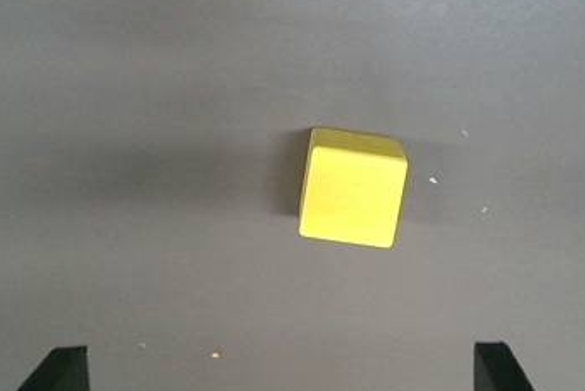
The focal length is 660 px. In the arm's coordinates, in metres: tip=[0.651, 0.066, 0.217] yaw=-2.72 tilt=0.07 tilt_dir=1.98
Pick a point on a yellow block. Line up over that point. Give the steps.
Yellow block: at (354, 190)
Where the gripper would land: (302, 150)
Error right in the picture ≈ 0.026 m
Error up in the picture ≈ -0.010 m
Picture right, in the arm's axes = (cos(yaw), sin(yaw)) = (cos(-2.72), sin(-2.72)) = (-0.912, -0.409)
Picture up, in the arm's axes = (-sin(yaw), cos(yaw)) = (0.409, -0.912)
Move = error right · picture right + error up · picture up = 0.026 · (-0.912, -0.409) + (-0.010) · (0.409, -0.912) = (-0.028, -0.002) m
Goal = tip + move = (0.651, 0.066) + (-0.028, -0.002) = (0.623, 0.064) m
Distance to move = √((-0.028)² + (-0.002)²) = 0.028 m
Lined up to begin with (within 0.02 m)? 0.028 ≥ 0.02, so no
